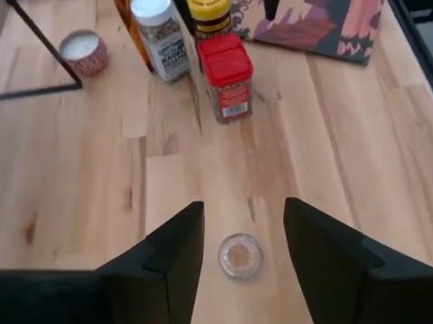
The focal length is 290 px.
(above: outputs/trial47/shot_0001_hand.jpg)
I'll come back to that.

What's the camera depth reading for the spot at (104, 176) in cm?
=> around 35.6 centimetres
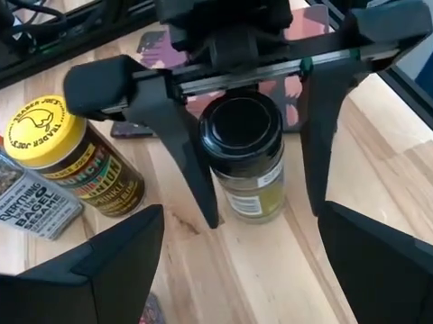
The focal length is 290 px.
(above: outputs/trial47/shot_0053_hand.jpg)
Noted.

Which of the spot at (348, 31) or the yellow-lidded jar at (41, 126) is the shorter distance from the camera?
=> the spot at (348, 31)
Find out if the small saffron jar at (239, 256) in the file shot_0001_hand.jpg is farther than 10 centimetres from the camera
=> yes
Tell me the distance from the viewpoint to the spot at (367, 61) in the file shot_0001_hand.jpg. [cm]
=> around 38.0 centimetres
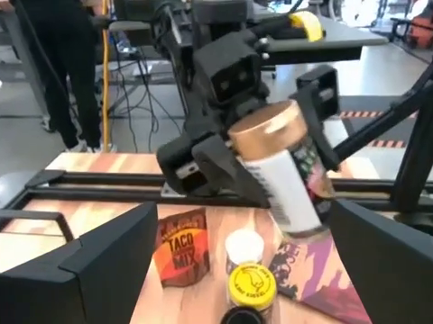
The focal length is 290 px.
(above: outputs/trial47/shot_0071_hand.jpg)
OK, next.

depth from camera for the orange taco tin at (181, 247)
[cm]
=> around 39.0 centimetres
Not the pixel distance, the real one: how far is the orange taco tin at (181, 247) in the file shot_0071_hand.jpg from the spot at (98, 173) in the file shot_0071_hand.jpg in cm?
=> around 34.3 centimetres
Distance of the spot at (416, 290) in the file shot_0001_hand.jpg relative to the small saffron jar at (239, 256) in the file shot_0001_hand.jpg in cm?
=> around 20.7 centimetres
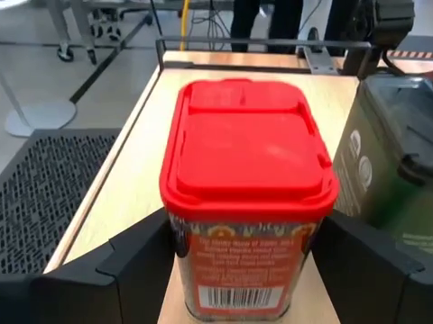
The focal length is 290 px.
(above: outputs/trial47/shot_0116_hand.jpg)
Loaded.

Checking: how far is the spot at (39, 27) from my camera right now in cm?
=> around 291.1 centimetres
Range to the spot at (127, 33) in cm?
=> around 274.8 centimetres
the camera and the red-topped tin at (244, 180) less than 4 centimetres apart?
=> no
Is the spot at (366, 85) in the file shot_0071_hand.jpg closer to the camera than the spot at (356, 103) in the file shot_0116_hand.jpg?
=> no
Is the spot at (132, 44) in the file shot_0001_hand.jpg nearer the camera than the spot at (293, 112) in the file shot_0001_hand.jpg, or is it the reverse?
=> the spot at (293, 112) in the file shot_0001_hand.jpg
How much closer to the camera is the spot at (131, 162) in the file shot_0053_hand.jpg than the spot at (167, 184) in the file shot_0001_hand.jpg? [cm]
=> 5.9 centimetres
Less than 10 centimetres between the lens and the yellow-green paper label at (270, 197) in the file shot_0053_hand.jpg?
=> no
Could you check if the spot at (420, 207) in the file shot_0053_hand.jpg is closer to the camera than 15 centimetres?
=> no
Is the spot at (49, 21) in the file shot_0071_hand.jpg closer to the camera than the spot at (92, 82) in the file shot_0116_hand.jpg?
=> yes
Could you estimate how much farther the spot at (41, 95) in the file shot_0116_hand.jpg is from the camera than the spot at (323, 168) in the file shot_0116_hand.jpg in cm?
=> around 192.2 centimetres
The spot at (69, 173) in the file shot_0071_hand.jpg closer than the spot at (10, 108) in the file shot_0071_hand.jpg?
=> yes
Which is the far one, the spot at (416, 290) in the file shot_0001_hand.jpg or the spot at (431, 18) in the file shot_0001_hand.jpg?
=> the spot at (431, 18) in the file shot_0001_hand.jpg
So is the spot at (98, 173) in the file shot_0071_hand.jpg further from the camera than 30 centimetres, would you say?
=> yes
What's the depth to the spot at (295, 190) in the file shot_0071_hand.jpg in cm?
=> around 22.0 centimetres
